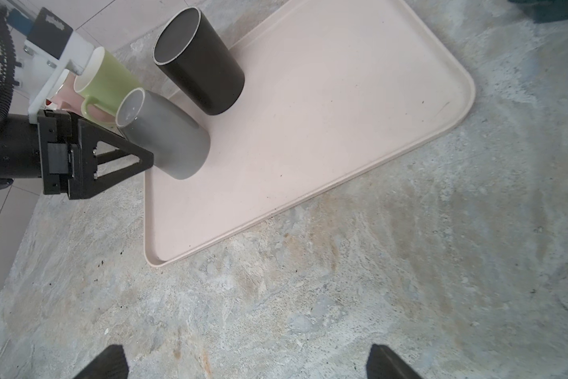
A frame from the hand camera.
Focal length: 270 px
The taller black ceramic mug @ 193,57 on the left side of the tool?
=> Yes
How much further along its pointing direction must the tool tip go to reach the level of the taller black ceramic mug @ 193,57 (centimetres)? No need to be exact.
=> 29 centimeters.
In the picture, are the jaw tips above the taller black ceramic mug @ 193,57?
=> No.
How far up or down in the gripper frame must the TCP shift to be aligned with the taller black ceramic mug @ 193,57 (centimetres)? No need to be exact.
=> Roughly 9 centimeters up.
